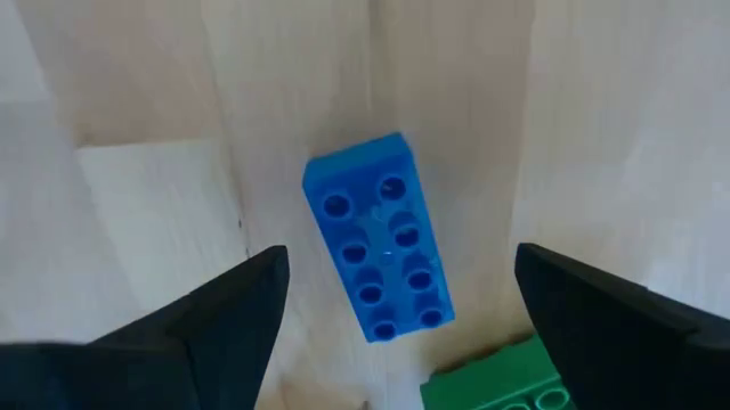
1. Is the gripper to the left of the green block at column 492, row 377 in the image? (yes/no)
Yes
2. Is it an upward or downward move in the gripper's image to point at the green block at column 492, row 377? Use a full sentence.
In image space, the end effector points at the green block at column 492, row 377 after moving down.
3. Compute the x-y correction (gripper frame, no approach) needed to point the gripper at the blue block at column 382, row 253. (in inches) Use a full sentence.
Pointing the fingers straight at the blue block at column 382, row 253 calls for a shift of 0.2 inches to the left and 0.1 inches up.
4. What distance separates the green block at column 492, row 377 from the camera? (in inches) Use a full sentence.
The green block at column 492, row 377 lies at roughly 6.0 inches from the camera.
